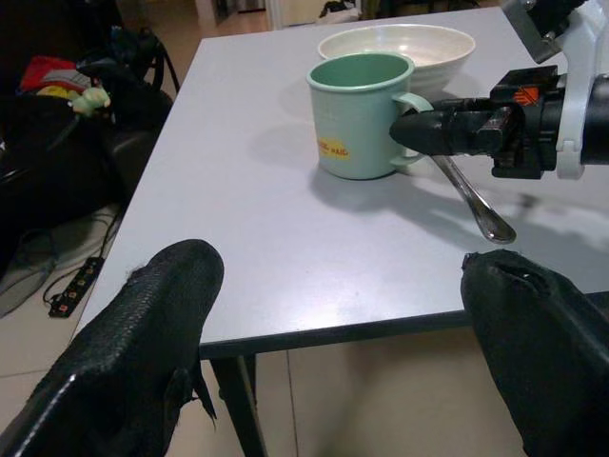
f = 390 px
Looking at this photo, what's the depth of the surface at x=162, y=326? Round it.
3 inches

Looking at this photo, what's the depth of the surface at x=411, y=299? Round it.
9 inches

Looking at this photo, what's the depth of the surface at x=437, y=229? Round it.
11 inches

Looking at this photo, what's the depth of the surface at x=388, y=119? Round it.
11 inches

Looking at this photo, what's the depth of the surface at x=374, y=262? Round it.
10 inches

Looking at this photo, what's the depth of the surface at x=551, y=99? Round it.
8 inches

